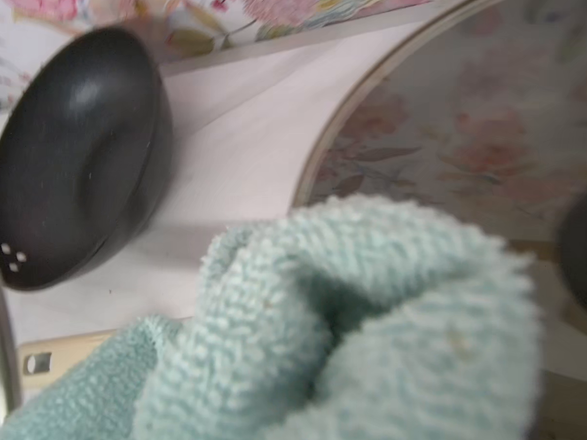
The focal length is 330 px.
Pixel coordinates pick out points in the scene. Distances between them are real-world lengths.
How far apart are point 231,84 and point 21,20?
1.200ft

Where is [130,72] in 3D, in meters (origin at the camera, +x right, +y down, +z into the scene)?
(-0.201, -0.169, 0.374)

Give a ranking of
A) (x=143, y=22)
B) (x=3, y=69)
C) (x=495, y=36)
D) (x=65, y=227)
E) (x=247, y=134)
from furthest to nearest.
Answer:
1. (x=3, y=69)
2. (x=143, y=22)
3. (x=65, y=227)
4. (x=247, y=134)
5. (x=495, y=36)

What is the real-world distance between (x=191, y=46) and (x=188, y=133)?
15.0 centimetres

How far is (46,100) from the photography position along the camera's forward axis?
1.316 ft

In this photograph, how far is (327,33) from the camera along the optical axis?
1.142 ft

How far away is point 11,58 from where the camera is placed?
52.2 cm

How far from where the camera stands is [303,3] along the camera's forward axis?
366 mm

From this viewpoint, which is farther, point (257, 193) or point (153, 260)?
point (153, 260)

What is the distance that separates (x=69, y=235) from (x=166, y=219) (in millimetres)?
140

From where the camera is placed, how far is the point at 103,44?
1.225 feet

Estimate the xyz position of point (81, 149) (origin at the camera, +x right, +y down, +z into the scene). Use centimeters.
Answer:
(-29.9, -9.2, 42.1)

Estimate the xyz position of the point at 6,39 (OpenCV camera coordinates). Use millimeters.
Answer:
(-480, -282, 477)

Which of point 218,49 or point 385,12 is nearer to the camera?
point 385,12

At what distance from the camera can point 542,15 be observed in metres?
0.201

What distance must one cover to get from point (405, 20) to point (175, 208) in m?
0.292

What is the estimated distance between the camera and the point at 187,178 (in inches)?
14.48

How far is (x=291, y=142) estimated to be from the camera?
0.331 meters

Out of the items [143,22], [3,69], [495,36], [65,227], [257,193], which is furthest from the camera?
[3,69]

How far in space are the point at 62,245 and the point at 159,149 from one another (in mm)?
200

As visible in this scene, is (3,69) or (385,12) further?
(3,69)

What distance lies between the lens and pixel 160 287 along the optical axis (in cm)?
34.2

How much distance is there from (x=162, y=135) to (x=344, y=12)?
24.1 centimetres
